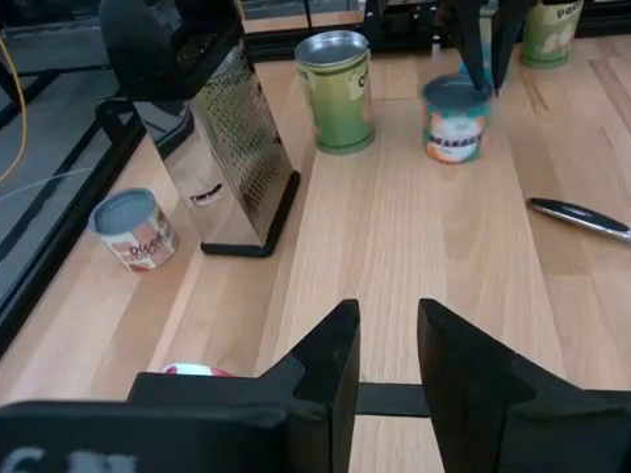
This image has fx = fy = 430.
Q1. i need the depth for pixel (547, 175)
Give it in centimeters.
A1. 43.6 cm.

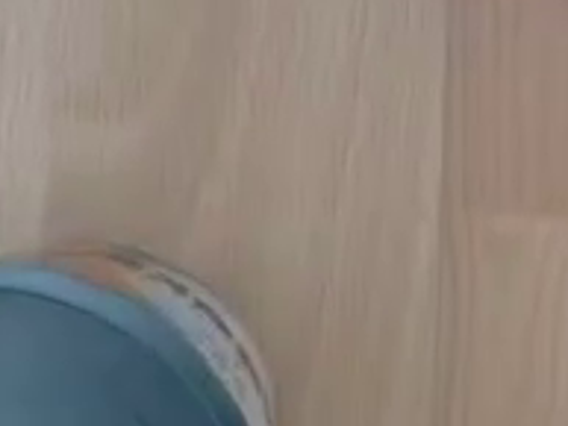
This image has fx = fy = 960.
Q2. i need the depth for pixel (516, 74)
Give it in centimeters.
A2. 23.3 cm.

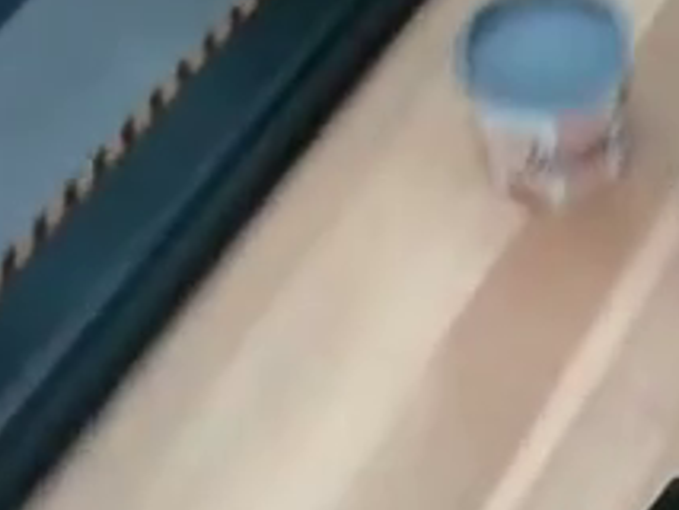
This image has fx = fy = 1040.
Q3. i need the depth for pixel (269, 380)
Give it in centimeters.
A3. 40.2 cm.

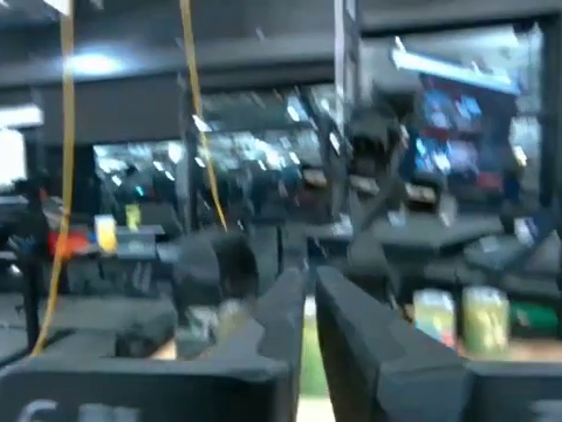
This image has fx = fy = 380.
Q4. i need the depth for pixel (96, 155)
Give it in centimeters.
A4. 371.0 cm.

